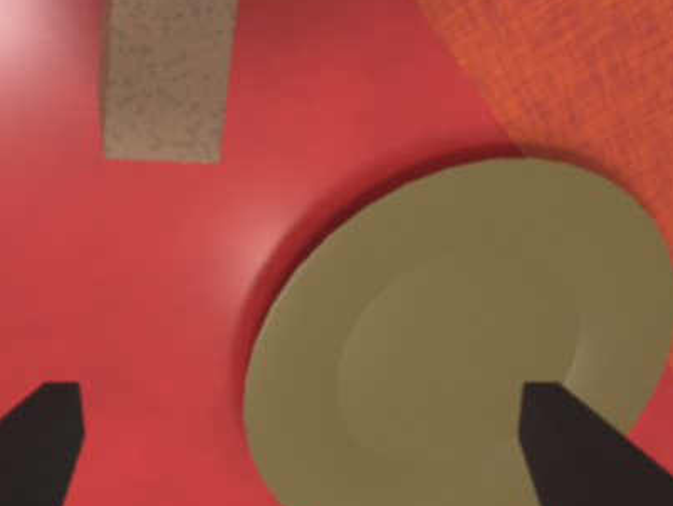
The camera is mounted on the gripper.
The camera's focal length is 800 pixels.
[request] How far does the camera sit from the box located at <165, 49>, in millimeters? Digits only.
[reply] 257
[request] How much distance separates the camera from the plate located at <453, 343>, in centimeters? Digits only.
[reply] 44.9
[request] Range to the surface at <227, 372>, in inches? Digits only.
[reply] 16.5
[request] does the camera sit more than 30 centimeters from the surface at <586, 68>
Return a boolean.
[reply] true
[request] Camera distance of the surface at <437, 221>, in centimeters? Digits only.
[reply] 40.0
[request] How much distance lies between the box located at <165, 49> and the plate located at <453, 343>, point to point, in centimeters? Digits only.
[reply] 25.6
